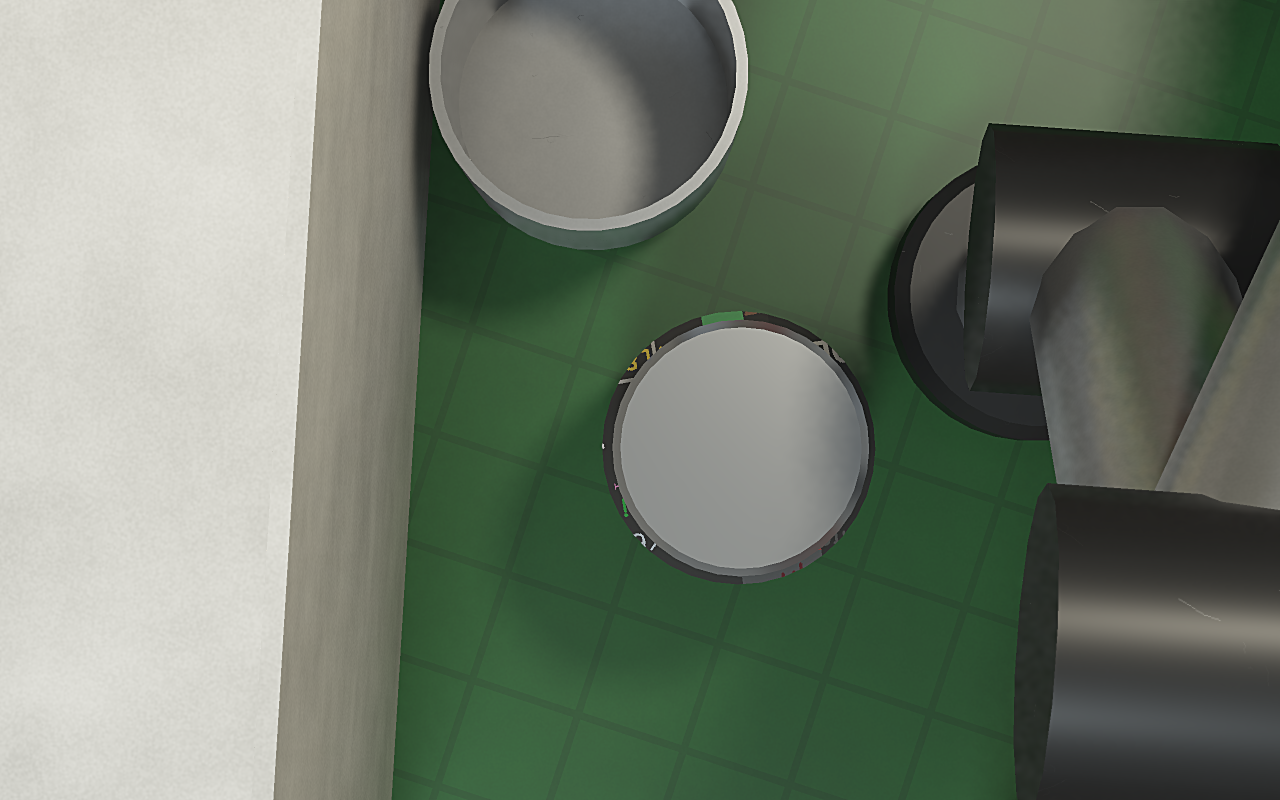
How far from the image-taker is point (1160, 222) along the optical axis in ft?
2.396

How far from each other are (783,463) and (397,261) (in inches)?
4.32

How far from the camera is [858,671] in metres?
0.956

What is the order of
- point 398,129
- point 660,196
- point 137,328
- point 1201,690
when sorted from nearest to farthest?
1. point 1201,690
2. point 137,328
3. point 398,129
4. point 660,196

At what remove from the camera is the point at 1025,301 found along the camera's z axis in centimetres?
73.7

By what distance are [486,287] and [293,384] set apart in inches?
12.99

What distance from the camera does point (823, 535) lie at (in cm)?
85.1

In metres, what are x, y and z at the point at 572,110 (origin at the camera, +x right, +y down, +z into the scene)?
(-0.019, -0.081, 0.954)

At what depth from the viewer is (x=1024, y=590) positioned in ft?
2.070

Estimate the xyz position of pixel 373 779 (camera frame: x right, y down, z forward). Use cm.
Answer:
(-6.9, 9.8, 88.1)

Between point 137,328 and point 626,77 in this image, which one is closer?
point 137,328

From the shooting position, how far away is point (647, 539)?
2.852 feet

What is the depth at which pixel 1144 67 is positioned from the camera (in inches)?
37.72

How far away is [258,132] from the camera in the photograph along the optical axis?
630mm

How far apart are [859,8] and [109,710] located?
0.403 meters

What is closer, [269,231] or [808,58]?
[269,231]

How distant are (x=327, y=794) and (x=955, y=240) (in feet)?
0.881
